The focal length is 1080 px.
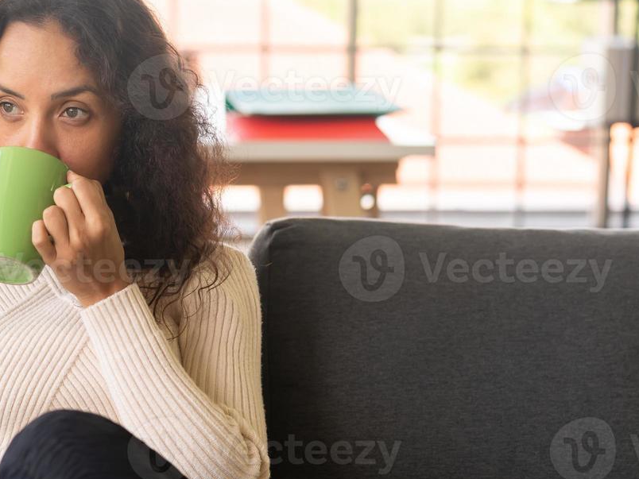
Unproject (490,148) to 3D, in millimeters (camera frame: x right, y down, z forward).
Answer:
(1380, -737, 8989)

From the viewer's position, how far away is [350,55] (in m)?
5.24

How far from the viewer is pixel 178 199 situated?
1417 mm

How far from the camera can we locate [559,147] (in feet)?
27.5

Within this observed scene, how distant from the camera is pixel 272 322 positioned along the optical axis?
1441mm

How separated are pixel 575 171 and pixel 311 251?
7.31m

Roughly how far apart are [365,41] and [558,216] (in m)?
2.55

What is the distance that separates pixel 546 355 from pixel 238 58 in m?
5.10

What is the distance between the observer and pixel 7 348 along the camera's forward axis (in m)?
1.21

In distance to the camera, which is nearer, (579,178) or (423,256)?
(423,256)

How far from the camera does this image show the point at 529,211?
6729 mm

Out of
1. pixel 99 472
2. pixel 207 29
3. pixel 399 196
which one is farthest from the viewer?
pixel 399 196

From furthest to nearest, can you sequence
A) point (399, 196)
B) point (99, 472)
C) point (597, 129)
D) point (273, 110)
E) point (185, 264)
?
point (399, 196), point (597, 129), point (273, 110), point (185, 264), point (99, 472)

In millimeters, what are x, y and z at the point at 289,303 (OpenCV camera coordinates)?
(-40, 85, 1443)

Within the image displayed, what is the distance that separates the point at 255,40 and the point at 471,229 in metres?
6.20

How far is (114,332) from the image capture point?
1188 millimetres

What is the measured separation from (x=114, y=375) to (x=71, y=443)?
209mm

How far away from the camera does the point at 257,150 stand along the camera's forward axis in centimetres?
256

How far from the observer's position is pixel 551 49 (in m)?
6.17

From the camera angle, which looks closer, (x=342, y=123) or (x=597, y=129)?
(x=342, y=123)

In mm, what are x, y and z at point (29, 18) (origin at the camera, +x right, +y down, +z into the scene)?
(-355, -271, 1308)

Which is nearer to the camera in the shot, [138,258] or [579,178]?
[138,258]

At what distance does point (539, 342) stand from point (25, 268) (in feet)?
2.32
